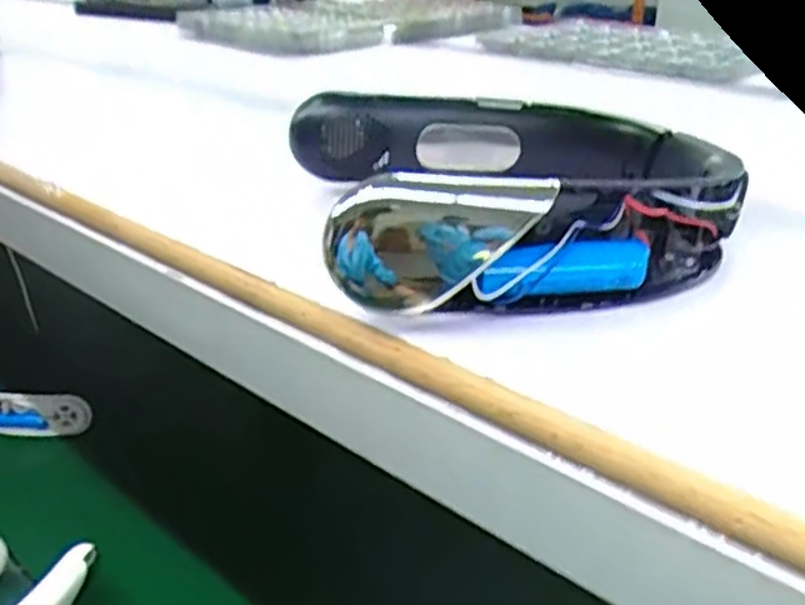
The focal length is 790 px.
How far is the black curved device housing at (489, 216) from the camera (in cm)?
37.9
